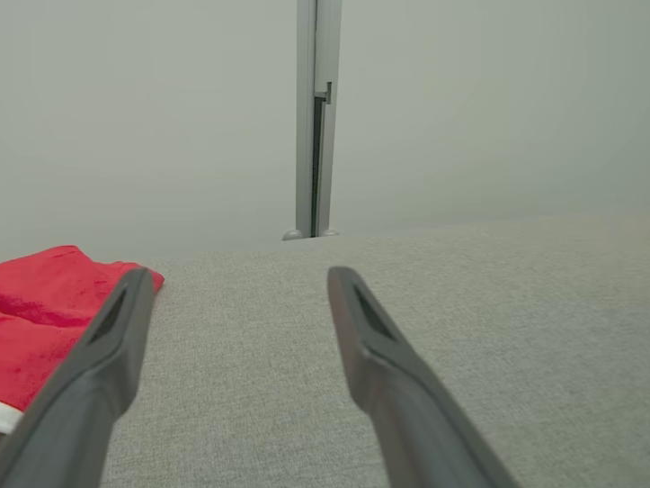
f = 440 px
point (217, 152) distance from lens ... 72.8 cm.
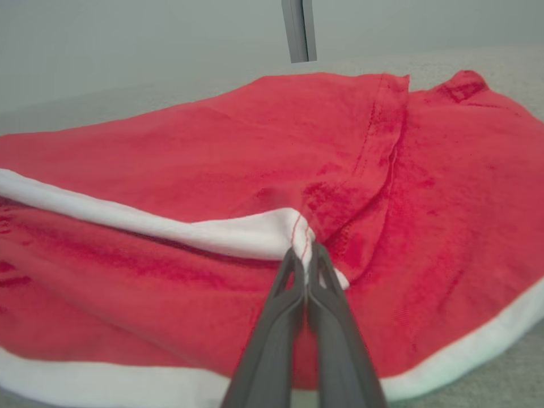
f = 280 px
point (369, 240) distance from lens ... 10.1 cm.
